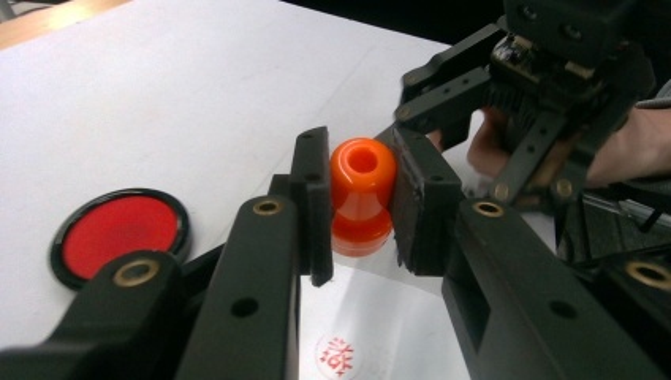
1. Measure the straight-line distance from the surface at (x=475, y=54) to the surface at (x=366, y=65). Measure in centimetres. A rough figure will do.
Looks like 21cm.
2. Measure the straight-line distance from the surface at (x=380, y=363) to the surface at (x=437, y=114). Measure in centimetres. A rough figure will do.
Looks like 13cm.
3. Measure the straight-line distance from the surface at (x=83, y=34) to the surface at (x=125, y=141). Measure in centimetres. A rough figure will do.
Looks like 19cm.
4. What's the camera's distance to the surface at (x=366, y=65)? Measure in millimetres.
It's about 372mm away.
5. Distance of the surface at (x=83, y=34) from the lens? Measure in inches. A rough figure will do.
I'd say 14in.
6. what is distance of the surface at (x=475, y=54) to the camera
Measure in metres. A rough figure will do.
It's about 0.18m away.
